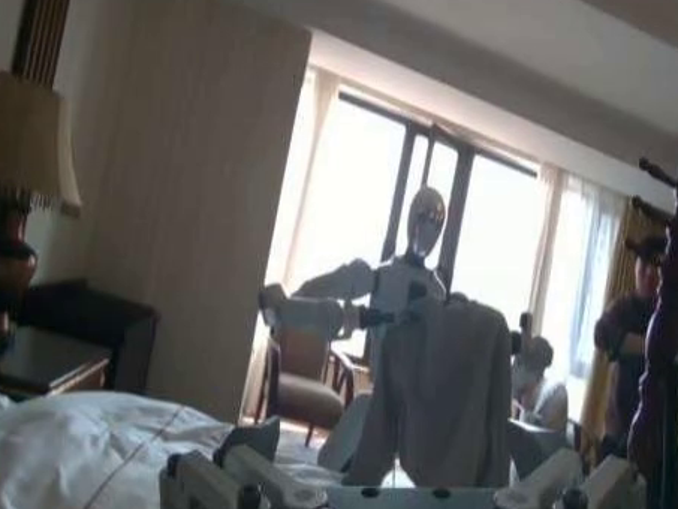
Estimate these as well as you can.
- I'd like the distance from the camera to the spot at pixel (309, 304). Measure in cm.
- around 177.6cm
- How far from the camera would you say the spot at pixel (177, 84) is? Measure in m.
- around 3.385m
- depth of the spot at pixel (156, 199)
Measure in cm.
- around 332.2cm
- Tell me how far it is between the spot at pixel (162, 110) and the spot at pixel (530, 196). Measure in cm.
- around 361.5cm
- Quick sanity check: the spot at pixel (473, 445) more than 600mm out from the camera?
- yes
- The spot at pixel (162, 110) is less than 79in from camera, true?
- no
